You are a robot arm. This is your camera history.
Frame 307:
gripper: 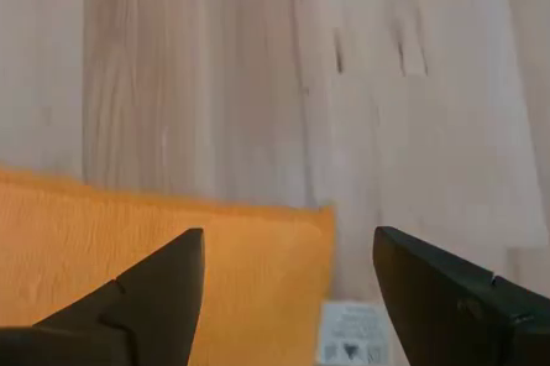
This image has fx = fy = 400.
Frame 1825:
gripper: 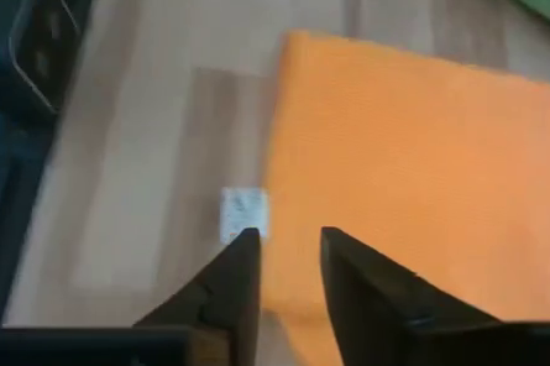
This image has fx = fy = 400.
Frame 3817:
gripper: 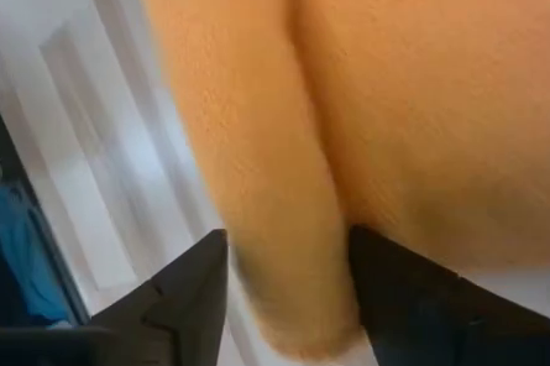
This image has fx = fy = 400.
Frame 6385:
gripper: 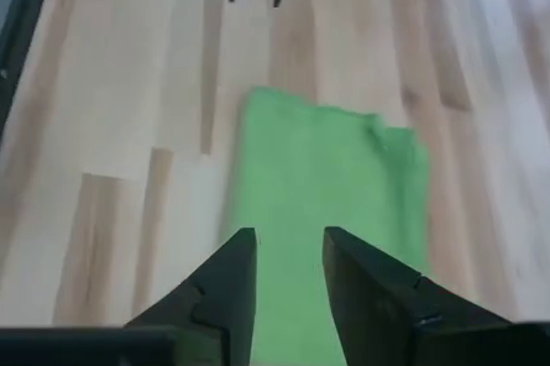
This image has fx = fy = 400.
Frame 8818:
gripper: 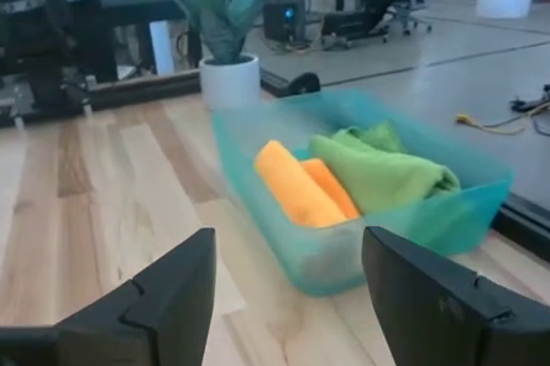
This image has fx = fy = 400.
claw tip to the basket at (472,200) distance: 23.4 centimetres
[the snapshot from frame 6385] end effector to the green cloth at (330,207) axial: 18.2 centimetres
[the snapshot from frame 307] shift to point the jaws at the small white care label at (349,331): 2.4 centimetres to the right and 4.5 centimetres down
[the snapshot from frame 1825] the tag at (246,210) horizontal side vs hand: Left
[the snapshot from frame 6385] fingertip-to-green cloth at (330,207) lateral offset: 4.9 centimetres to the right
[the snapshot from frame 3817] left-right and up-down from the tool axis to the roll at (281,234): 0.3 centimetres to the left and 0.7 centimetres up
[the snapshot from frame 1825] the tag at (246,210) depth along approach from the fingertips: 7.1 centimetres
